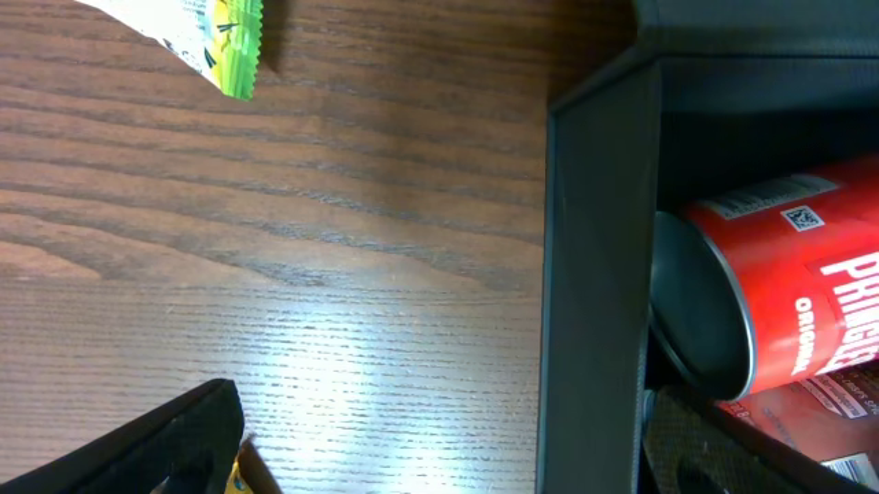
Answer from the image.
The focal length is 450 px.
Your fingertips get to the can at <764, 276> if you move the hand 0.092 metres to the right, 0.009 metres up and 0.039 metres forward.
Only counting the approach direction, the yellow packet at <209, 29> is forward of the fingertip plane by 0.089 metres.
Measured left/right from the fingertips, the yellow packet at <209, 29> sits 0.075 metres to the left.
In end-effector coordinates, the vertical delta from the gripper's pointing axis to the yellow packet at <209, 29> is 0.072 metres up.
